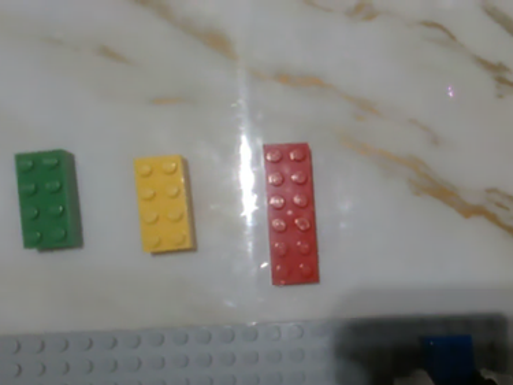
* **the red block seen at (290, 214) width (cm):** 1.6
